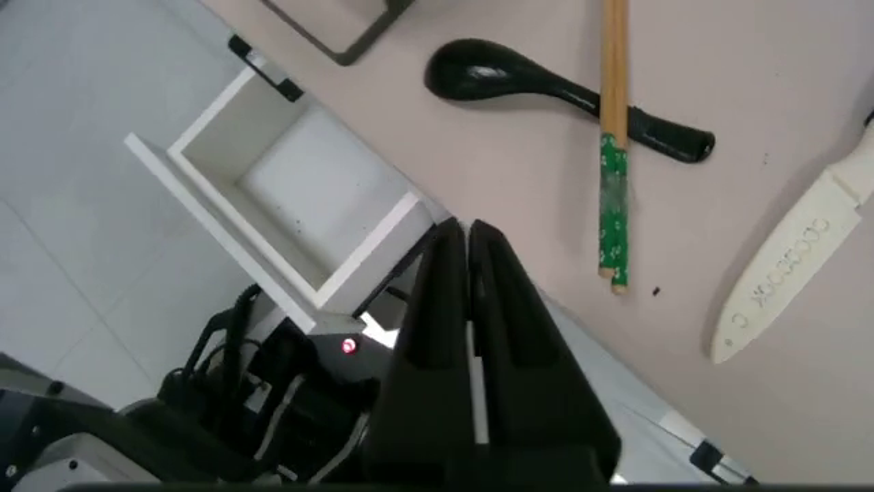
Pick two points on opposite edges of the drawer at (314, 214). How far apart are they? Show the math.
Physical size ~ 34.1 cm
Endpoints: (208, 108), (381, 281)
Size in pixels = sqrt((381 - 208)**2 + (281 - 108)**2) = 245 px
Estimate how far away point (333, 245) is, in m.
0.70
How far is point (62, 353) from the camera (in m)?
1.19
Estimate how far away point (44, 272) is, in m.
1.23
